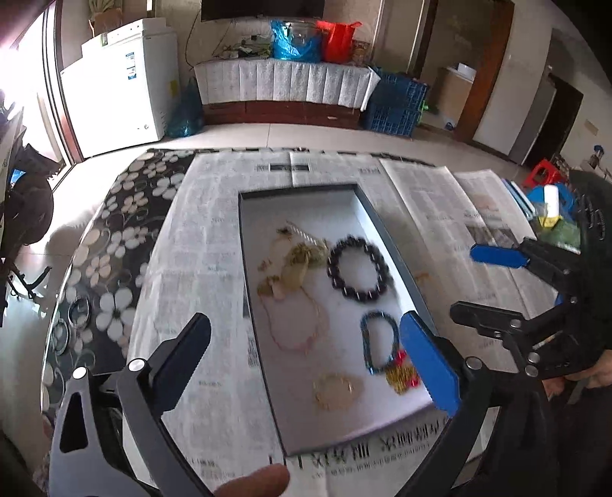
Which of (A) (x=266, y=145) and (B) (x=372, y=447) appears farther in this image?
(A) (x=266, y=145)

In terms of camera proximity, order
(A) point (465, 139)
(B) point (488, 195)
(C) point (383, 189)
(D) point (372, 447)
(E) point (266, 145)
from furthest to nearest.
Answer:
1. (A) point (465, 139)
2. (E) point (266, 145)
3. (B) point (488, 195)
4. (C) point (383, 189)
5. (D) point (372, 447)

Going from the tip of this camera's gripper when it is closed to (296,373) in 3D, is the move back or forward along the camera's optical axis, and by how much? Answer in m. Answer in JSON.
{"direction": "forward", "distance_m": 0.071}

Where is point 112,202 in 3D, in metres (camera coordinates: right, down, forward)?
(-0.348, -0.089, 0.319)

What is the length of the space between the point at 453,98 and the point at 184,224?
326.2cm

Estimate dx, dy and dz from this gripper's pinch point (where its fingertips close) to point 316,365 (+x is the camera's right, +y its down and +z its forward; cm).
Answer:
(1.4, 7.5, 7.8)

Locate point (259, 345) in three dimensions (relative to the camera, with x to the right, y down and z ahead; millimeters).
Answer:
(-42, 89, 209)

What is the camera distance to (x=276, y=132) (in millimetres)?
1424

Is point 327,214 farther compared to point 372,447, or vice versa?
point 327,214

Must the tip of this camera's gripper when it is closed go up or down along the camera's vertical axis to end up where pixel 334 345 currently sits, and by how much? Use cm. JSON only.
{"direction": "down", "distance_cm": 5.9}

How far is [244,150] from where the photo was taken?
1.412 ft

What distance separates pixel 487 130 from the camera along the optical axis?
1.771 m

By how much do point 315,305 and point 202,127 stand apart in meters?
1.691

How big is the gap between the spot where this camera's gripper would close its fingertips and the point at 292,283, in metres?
0.129

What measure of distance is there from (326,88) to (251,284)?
5.068ft

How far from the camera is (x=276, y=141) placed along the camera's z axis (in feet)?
4.415

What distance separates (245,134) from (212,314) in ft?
4.708

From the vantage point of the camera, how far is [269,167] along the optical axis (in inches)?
15.64

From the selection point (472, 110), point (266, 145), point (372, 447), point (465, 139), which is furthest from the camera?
point (465, 139)

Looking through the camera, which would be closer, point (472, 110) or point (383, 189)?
point (383, 189)

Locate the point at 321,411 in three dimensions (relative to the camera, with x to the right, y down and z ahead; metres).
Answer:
(0.017, 0.147, 0.181)

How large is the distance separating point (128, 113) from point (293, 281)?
166.3 cm

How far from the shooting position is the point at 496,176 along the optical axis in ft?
1.501

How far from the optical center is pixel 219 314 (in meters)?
0.233

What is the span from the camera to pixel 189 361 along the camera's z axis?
8.3cm

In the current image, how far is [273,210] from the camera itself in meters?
0.318

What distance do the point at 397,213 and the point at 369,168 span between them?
0.128m
